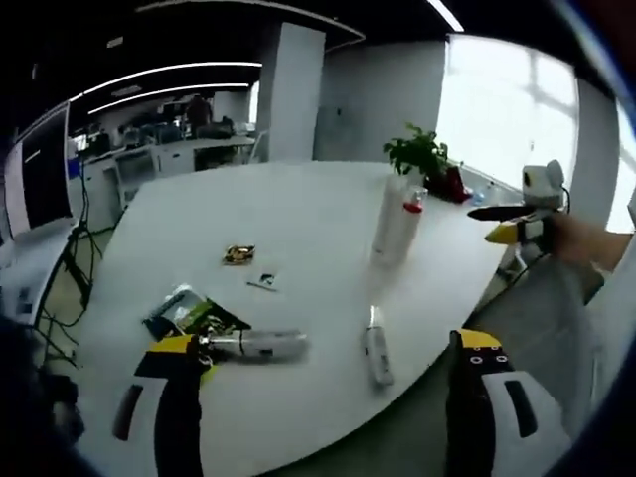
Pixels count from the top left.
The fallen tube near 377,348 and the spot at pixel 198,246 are 0.4m apart.
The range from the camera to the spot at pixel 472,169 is 1.9m.
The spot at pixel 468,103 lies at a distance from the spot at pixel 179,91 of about 5.7m.
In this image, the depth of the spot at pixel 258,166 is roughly 1.1m.
